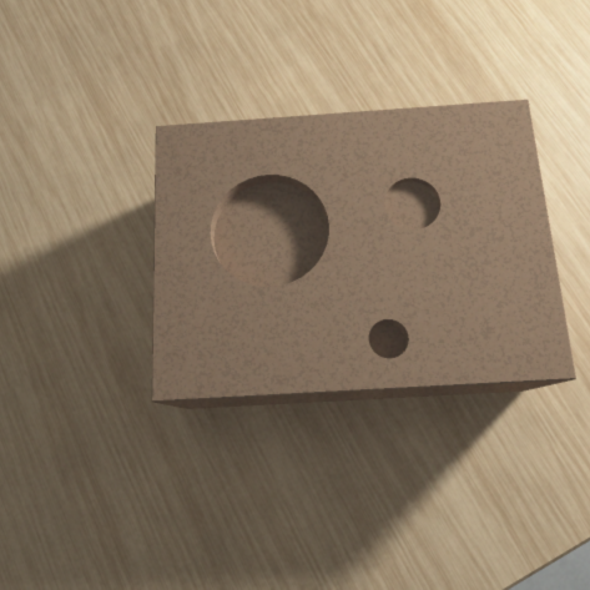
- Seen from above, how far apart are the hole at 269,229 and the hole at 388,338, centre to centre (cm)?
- 7 cm.
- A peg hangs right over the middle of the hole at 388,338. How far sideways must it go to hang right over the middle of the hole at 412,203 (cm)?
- 6 cm.
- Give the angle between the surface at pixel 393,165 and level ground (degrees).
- 0 degrees.
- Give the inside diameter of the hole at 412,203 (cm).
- 2 cm.
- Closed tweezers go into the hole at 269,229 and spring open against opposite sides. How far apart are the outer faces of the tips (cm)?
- 5 cm.
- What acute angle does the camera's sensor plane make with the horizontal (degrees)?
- 14 degrees.
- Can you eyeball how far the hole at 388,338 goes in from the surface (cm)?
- 1 cm.
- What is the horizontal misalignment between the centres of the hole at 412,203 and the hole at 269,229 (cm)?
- 6 cm.
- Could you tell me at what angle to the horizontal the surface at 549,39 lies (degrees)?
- 0 degrees.
